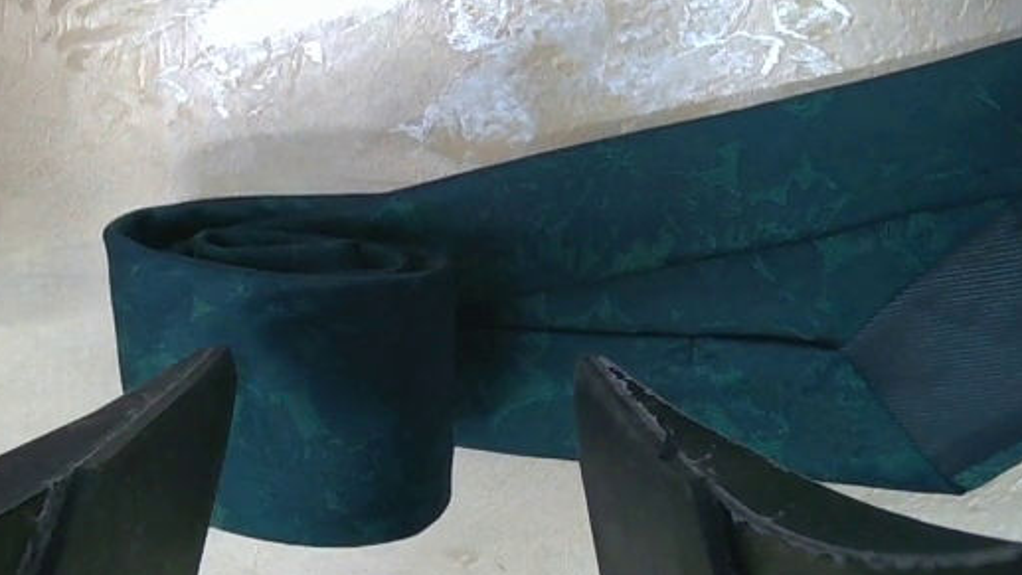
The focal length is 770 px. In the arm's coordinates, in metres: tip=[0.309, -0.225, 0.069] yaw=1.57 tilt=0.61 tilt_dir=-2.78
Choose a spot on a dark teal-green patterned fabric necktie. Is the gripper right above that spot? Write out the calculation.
Dark teal-green patterned fabric necktie: at (293, 356)
Going straight down, the gripper lands at: (422, 338)
Offset right in the picture ≈ -0.024 m
Offset up in the picture ≈ -0.001 m
Picture right, in the arm's axes = (cos(yaw), sin(yaw)) = (cos(1.57), sin(1.57)) = (0.001, 1.000)
Picture up, in the arm's axes = (-sin(yaw), cos(yaw)) = (-1.000, 0.001)
Move = offset right · picture right + offset up · picture up = -0.024 · (0.001, 1.000) + (-0.001) · (-1.000, 0.001) = (0.001, -0.024) m
New position = tip + move = (0.309, -0.225) + (0.001, -0.024) = (0.310, -0.249) m
Distance to move = √(0.001² + (-0.024)²) = 0.024 m
Lined up (within 0.02 m)? 0.024 ≥ 0.02, so no
